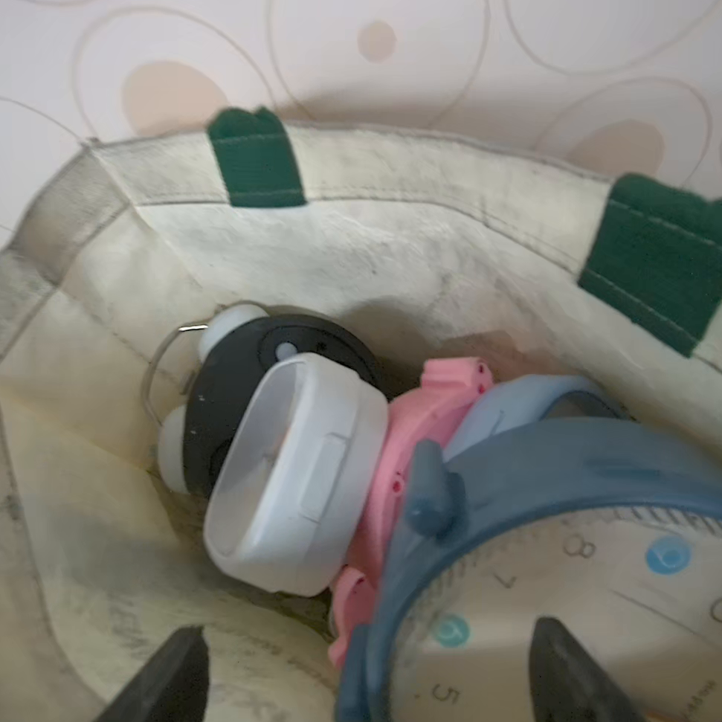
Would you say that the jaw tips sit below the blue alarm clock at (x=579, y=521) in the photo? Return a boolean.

true

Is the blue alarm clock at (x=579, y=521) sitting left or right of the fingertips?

right

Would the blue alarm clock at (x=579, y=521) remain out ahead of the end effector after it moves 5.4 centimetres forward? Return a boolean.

false

